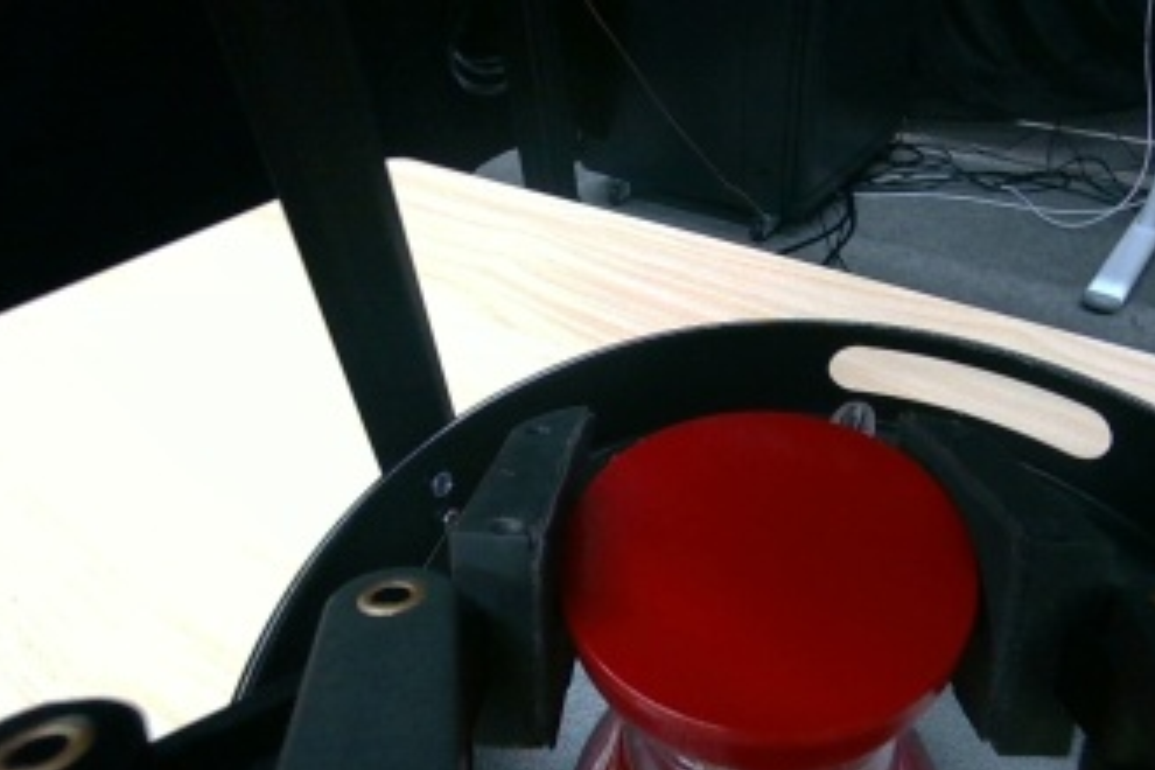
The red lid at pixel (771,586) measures 0.04 m across.
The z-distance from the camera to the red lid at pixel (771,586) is 0.07 m.
